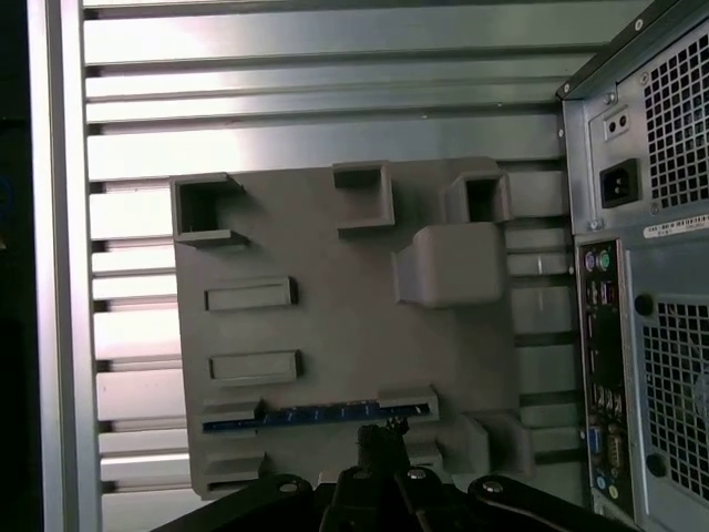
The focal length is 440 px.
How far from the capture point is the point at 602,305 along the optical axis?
0.260 metres

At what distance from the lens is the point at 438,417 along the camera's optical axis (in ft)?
0.858

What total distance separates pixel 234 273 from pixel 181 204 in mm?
56

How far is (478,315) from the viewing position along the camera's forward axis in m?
0.289

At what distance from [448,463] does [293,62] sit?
0.941ft

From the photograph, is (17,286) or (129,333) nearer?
(129,333)

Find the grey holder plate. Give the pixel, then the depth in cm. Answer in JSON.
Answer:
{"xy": [342, 321], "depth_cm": 28.5}

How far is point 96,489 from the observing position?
0.285 metres

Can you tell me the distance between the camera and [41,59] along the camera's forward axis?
0.294 metres

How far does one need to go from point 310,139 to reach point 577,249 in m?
0.190

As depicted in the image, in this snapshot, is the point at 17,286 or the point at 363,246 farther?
the point at 17,286

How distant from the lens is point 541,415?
29.4 cm

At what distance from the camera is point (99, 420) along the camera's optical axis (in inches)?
11.31

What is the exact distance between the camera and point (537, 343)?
0.978 ft

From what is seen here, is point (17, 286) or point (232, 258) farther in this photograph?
point (17, 286)

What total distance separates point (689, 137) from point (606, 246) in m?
0.069

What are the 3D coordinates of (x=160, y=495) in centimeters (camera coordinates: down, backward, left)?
(14.7, -28.5, 12.7)

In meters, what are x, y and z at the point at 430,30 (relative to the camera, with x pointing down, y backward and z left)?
(-0.166, -0.300, -0.053)
